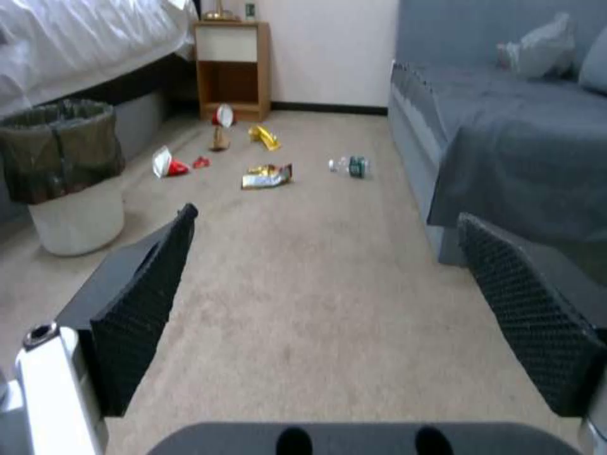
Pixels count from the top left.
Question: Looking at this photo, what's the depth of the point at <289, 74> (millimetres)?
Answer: 2012 mm.

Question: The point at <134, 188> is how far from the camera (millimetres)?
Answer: 1109 mm.

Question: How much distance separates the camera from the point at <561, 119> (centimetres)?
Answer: 65.3 cm.

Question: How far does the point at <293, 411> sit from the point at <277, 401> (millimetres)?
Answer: 30 mm.

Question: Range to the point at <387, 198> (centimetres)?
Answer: 107.4 cm.

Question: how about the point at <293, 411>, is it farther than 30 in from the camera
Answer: No.

